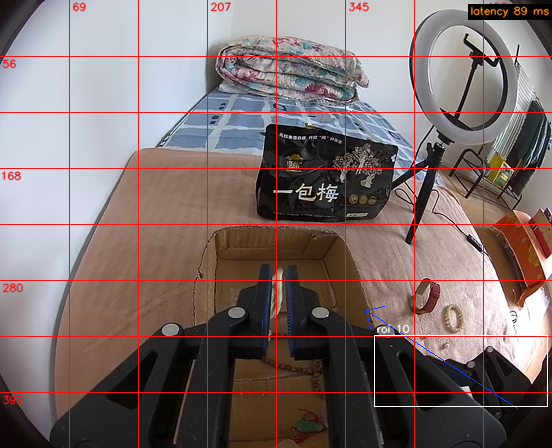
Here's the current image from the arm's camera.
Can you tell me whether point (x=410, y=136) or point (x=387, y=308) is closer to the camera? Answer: point (x=387, y=308)
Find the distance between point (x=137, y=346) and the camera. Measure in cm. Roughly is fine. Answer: 18 cm
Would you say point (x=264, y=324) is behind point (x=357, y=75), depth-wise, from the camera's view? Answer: no
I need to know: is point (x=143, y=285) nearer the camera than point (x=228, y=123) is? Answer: yes
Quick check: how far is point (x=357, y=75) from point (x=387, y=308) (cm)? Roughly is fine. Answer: 99 cm
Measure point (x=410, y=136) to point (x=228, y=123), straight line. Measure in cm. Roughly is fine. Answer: 169 cm
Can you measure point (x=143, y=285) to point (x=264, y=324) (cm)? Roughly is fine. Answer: 24 cm
